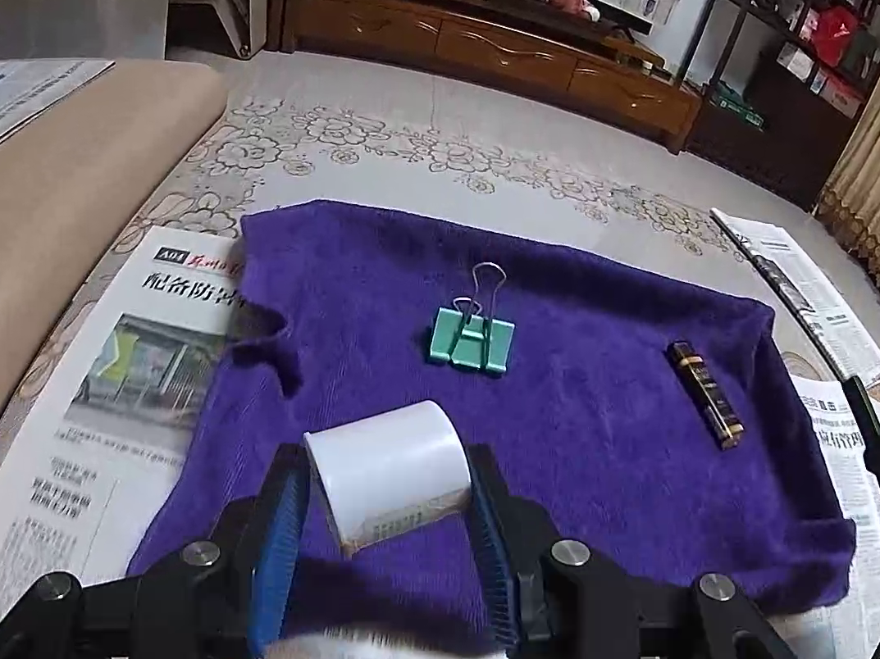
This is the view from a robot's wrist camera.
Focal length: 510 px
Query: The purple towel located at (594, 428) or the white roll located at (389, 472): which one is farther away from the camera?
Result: the purple towel
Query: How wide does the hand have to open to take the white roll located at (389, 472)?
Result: roughly 0.03 m
